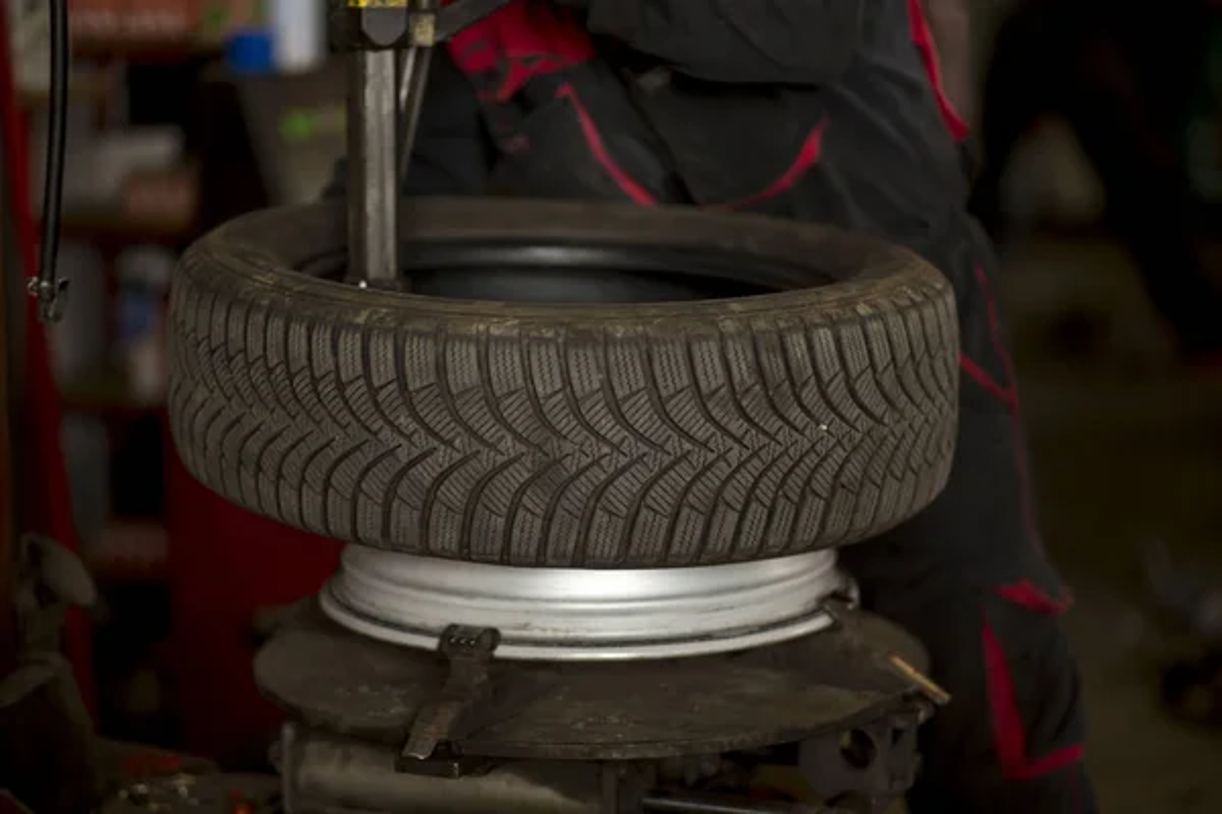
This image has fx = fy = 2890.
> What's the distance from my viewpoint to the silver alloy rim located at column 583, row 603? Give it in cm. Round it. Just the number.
230
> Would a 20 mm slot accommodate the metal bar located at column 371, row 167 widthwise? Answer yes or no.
No
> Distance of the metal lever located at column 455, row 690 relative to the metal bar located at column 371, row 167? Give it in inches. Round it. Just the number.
19
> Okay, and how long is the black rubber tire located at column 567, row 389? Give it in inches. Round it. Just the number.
24
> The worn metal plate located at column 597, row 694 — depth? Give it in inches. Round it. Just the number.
89
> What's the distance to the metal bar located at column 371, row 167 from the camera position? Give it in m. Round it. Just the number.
2.43
